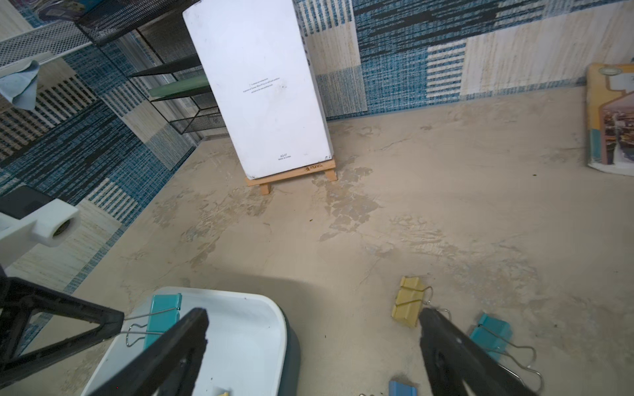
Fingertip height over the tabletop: 215 mm.
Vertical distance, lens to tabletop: 313 mm.
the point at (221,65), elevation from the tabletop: 240 mm.
